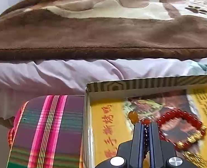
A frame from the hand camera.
[request] How far away does the brown blanket at column 121, row 22 sit from the point where this was shot? Answer in a sentence.
[reply] The range from the camera to the brown blanket at column 121, row 22 is 602 mm.
[request] How far does the camera sit from the shallow yellow tray at column 168, row 80? Answer in a sentence.
[reply] In camera coordinates, the shallow yellow tray at column 168, row 80 has a depth of 268 mm.
[request] Using depth, how far is pixel column 113, row 117 from the brown blanket at column 121, row 22? Answer in a sentence.
[reply] The estimated distance from the brown blanket at column 121, row 22 to pixel column 113, row 117 is 446 mm.
[request] Work out how far pixel column 36, row 151 is from the camera's viewpoint. Answer in a sentence.
[reply] The z-distance from the camera to pixel column 36, row 151 is 224 mm.
[request] closest to cam between pixel column 140, row 10 and pixel column 58, row 25? Answer in a sentence.
[reply] Between pixel column 140, row 10 and pixel column 58, row 25, the one more in the foreground is pixel column 58, row 25.
[request] Estimate how far the shallow yellow tray at column 168, row 80 lies from pixel column 140, row 10 in the physical scene. Answer in a sentence.
[reply] Measured in 3D, the distance from pixel column 140, row 10 to the shallow yellow tray at column 168, row 80 is 541 mm.
[request] What's the camera depth reading for pixel column 85, row 111? Answer in a sentence.
[reply] Relative to the camera, pixel column 85, row 111 sits at a depth of 230 mm.
[request] Give me the depth of pixel column 113, row 117. Answer in a sentence.
[reply] The camera is separated from pixel column 113, row 117 by 256 mm.
